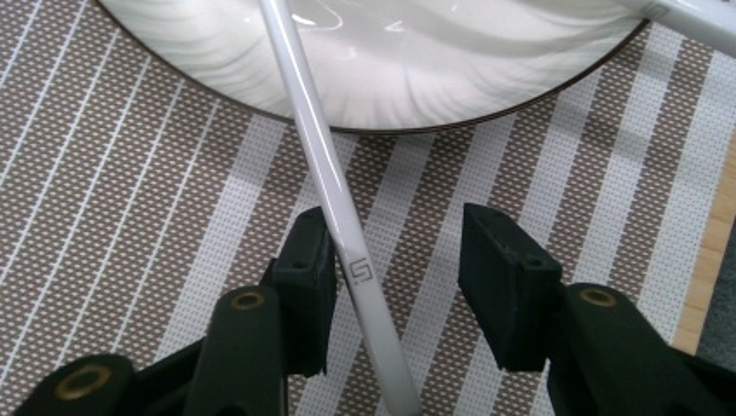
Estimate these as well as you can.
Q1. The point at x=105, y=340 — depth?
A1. The point at x=105, y=340 appears at a camera distance of 11.2 cm.

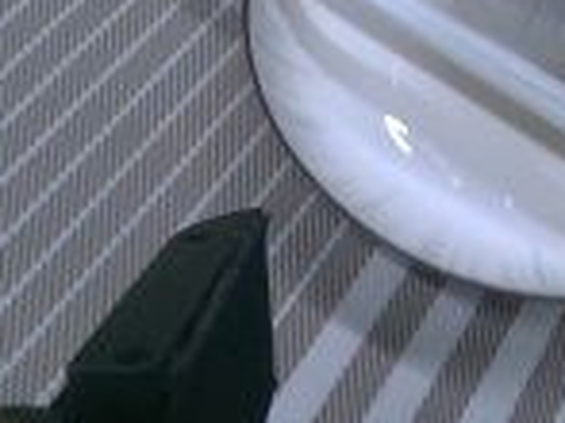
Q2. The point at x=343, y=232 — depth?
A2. The point at x=343, y=232 appears at a camera distance of 24.9 cm.

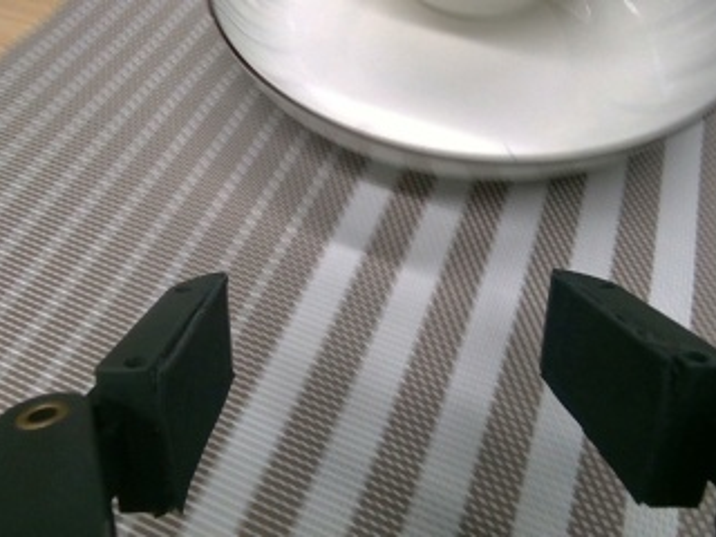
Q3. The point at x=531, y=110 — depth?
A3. The point at x=531, y=110 appears at a camera distance of 16.4 cm.

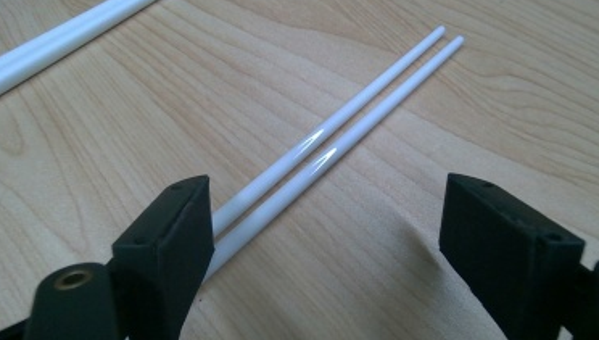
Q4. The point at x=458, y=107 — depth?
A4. The point at x=458, y=107 appears at a camera distance of 13.3 cm.

